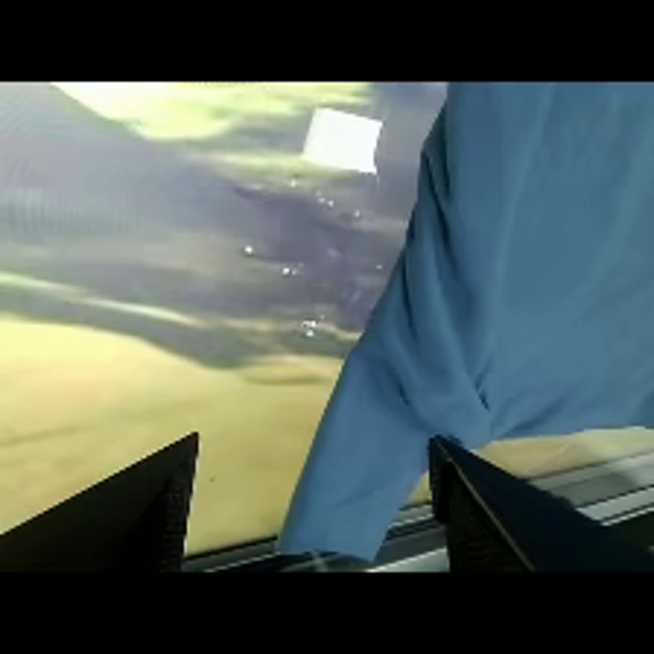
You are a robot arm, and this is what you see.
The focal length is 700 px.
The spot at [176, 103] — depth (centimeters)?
23.4 centimeters
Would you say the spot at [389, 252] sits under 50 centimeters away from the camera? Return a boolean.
true
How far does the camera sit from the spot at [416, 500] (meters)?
0.478 meters
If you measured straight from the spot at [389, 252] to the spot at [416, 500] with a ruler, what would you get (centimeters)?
21.6 centimeters
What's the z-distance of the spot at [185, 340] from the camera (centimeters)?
29.3 centimeters
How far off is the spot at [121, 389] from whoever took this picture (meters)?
0.290 meters
